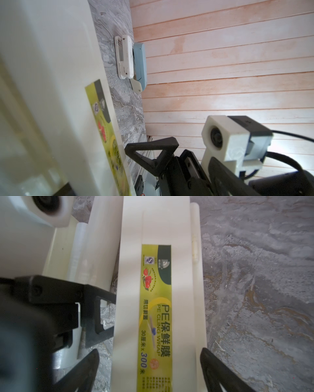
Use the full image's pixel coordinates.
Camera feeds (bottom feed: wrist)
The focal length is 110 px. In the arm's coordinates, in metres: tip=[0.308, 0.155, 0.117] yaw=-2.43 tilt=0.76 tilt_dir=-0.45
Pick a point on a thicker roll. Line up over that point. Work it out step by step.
Thicker roll: at (103, 238)
Spot straight below the gripper: (154, 353)
Gap right in the picture ≈ -0.118 m
Gap up in the picture ≈ 0.171 m
Picture right, in the arm's axes = (cos(yaw), sin(yaw)) = (cos(-2.43), sin(-2.43)) = (-0.757, -0.653)
Picture up, in the arm's axes = (-sin(yaw), cos(yaw)) = (0.653, -0.757)
Move = gap right · picture right + gap up · picture up = -0.118 · (-0.757, -0.653) + 0.171 · (0.653, -0.757) = (0.201, -0.052) m
New position = tip + move = (0.308, 0.155) + (0.201, -0.052) = (0.509, 0.103) m
Length of the move = √(0.201² + (-0.052)²) = 0.208 m
Already lined up (within 0.02 m)? 0.208 ≥ 0.02, so no
